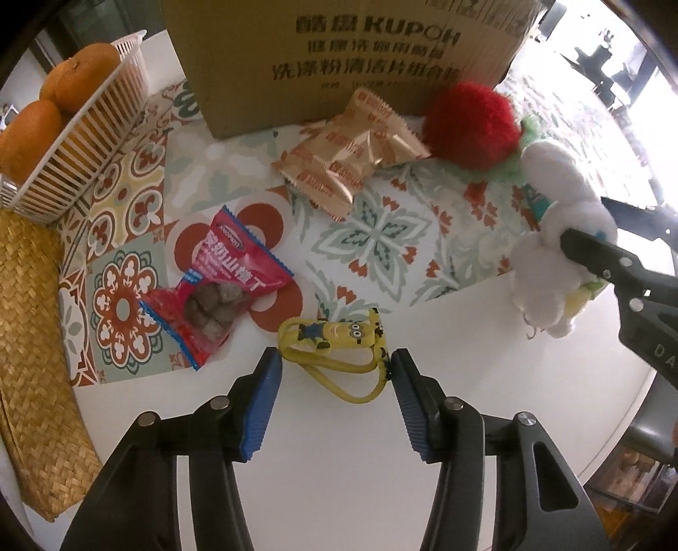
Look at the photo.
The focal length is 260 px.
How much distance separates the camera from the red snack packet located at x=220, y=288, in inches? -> 5.0 in.
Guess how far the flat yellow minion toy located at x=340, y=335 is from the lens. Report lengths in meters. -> 0.112 m.
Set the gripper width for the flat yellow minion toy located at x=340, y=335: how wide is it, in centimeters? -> 4.2 cm.
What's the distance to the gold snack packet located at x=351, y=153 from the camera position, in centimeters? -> 13.5 cm.
